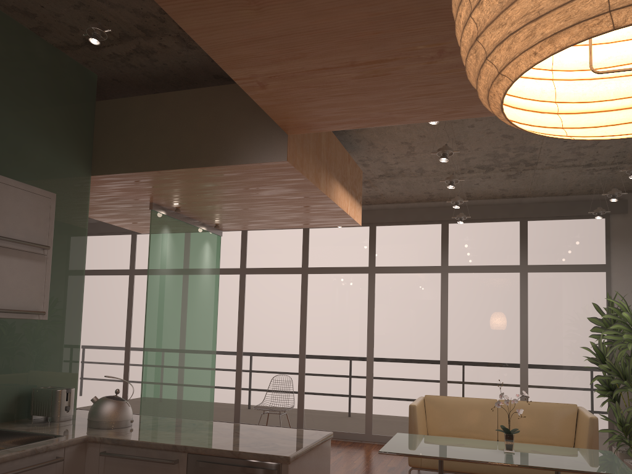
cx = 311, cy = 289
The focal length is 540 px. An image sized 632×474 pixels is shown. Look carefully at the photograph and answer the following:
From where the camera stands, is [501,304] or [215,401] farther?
[215,401]

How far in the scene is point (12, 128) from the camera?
11.1 ft

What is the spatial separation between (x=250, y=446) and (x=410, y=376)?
4997mm

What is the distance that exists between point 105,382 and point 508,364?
6.37 metres

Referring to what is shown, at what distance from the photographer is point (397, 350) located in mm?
7621

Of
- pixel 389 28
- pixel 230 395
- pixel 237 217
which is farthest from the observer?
pixel 230 395

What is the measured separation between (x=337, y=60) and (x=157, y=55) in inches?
70.4

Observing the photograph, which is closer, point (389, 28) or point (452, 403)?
point (389, 28)

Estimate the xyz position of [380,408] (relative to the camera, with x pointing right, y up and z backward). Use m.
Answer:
(0.96, -1.66, -7.63)

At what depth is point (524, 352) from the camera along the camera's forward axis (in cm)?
710

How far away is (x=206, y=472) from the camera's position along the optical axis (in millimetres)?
2769

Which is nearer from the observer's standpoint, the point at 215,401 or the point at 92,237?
the point at 215,401

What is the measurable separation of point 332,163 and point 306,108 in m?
1.43

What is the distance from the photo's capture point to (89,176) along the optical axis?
4.04 meters

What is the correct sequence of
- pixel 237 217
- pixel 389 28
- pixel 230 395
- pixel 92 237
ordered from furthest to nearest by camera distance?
pixel 92 237 > pixel 230 395 > pixel 237 217 > pixel 389 28

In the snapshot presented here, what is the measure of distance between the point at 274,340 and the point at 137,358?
2425mm

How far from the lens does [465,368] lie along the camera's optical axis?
7318 mm

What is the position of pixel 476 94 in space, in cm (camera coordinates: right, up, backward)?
(87, 104, -290)

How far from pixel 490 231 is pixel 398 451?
13.1 ft

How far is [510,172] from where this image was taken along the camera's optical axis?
6.20m

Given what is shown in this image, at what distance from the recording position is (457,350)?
24.2ft

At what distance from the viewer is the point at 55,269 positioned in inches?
147

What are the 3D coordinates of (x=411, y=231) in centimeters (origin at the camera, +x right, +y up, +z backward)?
(141, 83, -771)
